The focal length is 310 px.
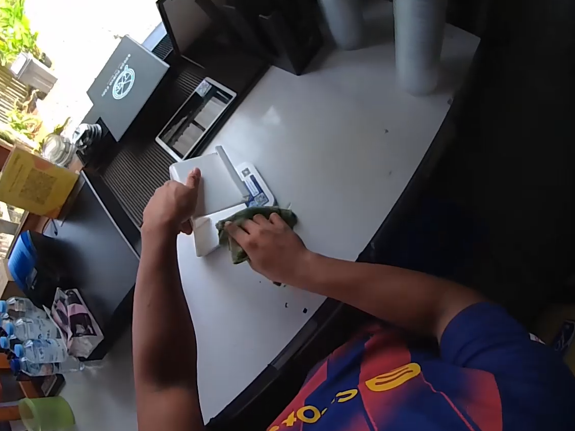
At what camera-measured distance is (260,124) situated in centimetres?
67.0

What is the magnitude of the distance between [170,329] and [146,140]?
0.550 m

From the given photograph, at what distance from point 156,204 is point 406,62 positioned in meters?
0.502

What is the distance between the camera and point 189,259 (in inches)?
26.00

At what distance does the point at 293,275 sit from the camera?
1.525 ft

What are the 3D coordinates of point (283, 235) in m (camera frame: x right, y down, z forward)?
(-0.007, 0.032, 0.499)

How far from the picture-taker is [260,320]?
574mm

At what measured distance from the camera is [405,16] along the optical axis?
0.394 m

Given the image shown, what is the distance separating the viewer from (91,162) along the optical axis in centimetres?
75.5

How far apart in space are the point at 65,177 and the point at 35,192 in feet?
0.304

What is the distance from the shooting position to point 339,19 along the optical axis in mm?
556

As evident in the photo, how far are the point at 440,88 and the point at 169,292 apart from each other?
62.2 cm

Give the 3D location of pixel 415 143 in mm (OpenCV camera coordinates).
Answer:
(251, -133, 564)

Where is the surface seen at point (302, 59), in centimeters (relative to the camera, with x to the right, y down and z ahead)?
(3.9, -34.8, 64.3)

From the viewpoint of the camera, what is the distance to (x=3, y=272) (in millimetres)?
567

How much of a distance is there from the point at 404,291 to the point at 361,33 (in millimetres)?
557

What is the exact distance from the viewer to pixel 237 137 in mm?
677
